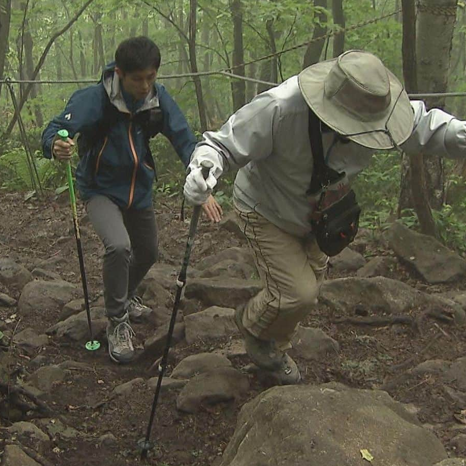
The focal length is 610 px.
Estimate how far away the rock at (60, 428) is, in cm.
341.4
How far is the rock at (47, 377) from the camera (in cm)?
393.2
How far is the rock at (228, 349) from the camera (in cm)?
442.2
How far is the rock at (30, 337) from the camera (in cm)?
462.5
